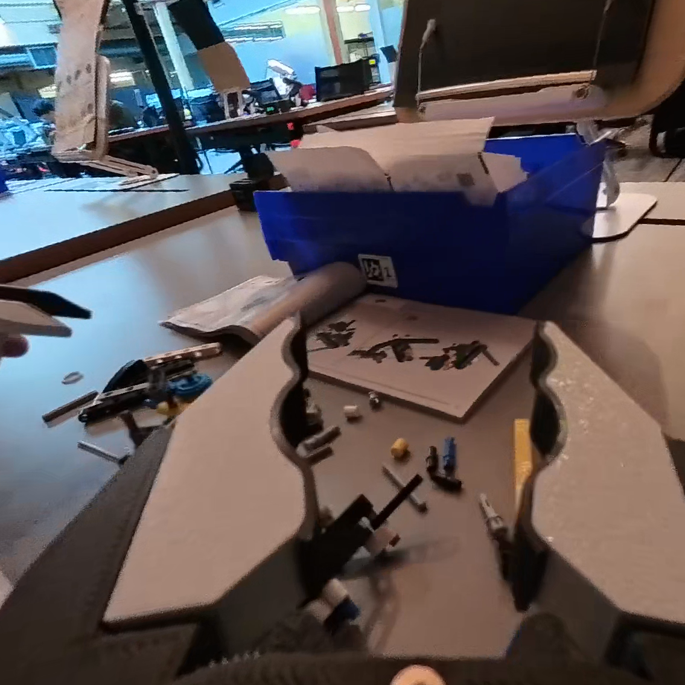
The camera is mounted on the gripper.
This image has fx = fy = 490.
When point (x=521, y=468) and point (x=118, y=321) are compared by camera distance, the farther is point (x=118, y=321).
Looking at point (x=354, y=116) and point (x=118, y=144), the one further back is point (x=118, y=144).
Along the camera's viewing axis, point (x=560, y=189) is 37.9 centimeters out.
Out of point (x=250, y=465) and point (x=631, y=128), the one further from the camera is point (x=631, y=128).
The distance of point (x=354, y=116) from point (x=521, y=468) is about 244.6 centimeters.
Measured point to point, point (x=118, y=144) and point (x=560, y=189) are 466.5 centimeters apart.
